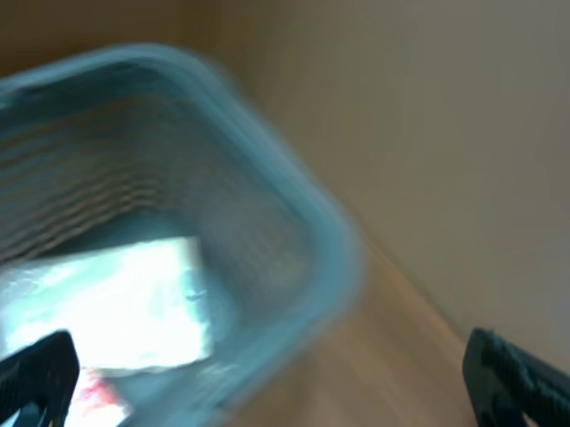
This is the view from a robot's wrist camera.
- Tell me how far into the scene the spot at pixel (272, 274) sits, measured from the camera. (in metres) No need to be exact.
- Approx. 0.42 metres
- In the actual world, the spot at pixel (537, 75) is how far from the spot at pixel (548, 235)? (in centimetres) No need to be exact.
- Approx. 20 centimetres
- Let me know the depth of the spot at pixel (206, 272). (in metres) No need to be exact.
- Approx. 0.52 metres
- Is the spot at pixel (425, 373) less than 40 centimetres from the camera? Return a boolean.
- False
